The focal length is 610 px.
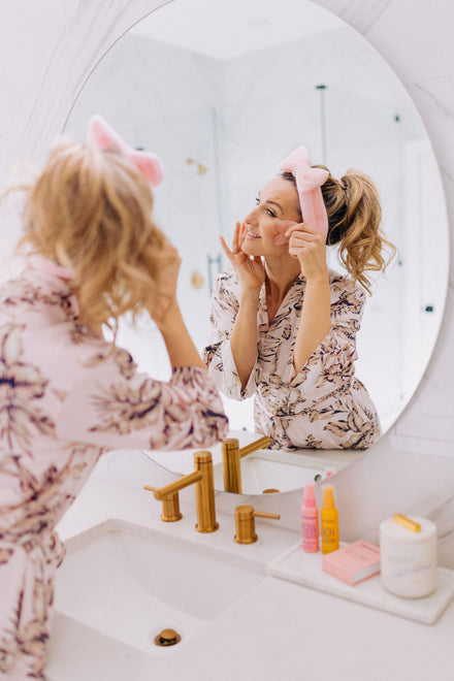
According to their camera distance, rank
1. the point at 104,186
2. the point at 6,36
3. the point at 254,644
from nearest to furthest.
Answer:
the point at 104,186 < the point at 254,644 < the point at 6,36

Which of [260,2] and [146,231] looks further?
[260,2]

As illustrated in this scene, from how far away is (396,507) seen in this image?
3.38 ft

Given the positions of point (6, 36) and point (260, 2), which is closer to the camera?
point (260, 2)

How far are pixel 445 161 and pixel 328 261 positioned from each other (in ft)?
0.76

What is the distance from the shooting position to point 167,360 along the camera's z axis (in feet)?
3.86

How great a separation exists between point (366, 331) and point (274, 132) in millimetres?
369

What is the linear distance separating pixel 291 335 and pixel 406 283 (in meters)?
0.22

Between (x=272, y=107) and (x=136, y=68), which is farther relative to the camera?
(x=136, y=68)

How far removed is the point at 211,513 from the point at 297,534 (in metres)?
0.17

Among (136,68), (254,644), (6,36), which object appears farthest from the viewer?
(6,36)

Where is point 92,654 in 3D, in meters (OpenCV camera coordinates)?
(-0.19, 0.45, 0.87)

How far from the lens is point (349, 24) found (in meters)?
0.94

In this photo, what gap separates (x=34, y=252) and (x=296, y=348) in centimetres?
49

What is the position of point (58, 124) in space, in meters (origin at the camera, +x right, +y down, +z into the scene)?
(-0.38, -0.49, 1.40)

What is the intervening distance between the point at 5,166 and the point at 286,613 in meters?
1.24

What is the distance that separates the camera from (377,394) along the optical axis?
101cm

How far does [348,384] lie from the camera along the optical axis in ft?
3.42

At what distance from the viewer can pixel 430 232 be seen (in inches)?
36.2

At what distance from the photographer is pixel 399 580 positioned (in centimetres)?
91

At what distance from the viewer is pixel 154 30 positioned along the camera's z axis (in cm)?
118

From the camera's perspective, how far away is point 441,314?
93cm

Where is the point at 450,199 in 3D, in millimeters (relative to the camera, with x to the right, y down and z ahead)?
(329, -207, 903)
